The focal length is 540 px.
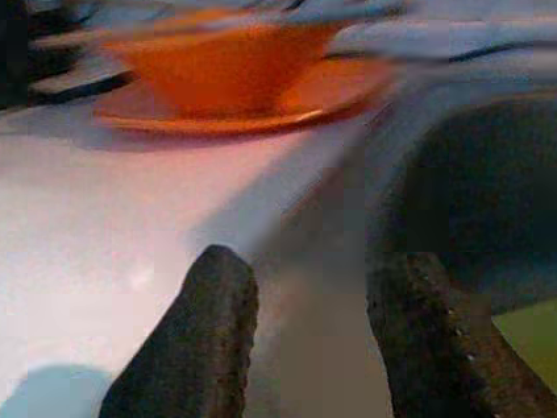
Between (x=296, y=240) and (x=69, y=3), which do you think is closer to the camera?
(x=296, y=240)

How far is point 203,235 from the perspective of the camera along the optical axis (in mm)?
226

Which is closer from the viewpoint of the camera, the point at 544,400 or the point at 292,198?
the point at 544,400

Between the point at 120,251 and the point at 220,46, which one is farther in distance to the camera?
the point at 220,46

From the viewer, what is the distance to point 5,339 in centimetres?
16.9

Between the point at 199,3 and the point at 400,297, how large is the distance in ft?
1.843

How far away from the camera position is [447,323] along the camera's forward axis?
7.2 centimetres

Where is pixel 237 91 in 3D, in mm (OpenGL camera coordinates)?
(-27, 77, -353)

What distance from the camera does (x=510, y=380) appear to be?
0.064 m

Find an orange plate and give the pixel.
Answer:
(336, 89)

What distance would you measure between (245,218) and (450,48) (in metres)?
0.349

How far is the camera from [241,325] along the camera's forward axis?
0.080 meters

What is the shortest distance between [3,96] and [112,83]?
9.9 centimetres

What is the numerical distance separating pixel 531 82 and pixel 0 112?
1.493 ft

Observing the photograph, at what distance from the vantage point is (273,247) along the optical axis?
0.214 m

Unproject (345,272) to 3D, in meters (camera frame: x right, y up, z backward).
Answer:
(0.025, -0.024, -0.200)

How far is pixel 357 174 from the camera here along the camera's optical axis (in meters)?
0.287

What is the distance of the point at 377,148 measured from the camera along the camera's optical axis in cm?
32.7
